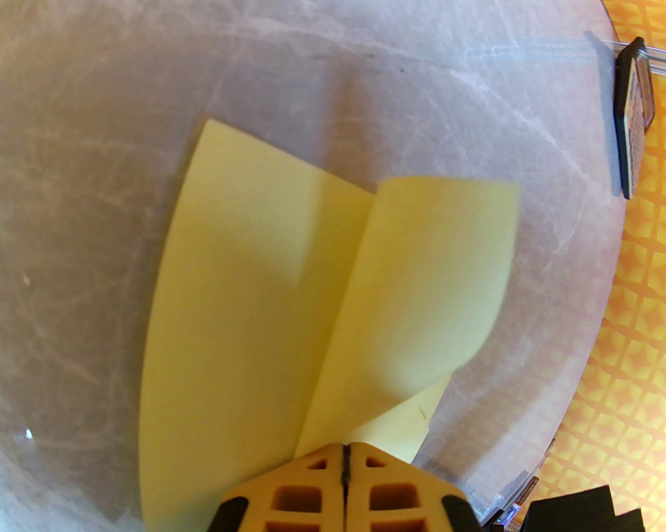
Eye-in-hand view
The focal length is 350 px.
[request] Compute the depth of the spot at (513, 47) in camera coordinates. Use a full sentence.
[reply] The camera sees the spot at (513, 47) at a depth of 8.9 centimetres.
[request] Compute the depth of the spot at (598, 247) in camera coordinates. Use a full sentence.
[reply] The camera sees the spot at (598, 247) at a depth of 24.0 centimetres.
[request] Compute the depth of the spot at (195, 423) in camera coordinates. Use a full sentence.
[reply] The camera sees the spot at (195, 423) at a depth of 6.2 centimetres.
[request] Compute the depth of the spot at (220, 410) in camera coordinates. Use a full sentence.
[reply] The camera sees the spot at (220, 410) at a depth of 6.5 centimetres.
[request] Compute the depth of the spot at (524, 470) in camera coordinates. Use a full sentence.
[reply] The camera sees the spot at (524, 470) at a depth of 39.6 centimetres.
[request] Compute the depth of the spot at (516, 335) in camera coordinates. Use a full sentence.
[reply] The camera sees the spot at (516, 335) at a depth of 15.0 centimetres.
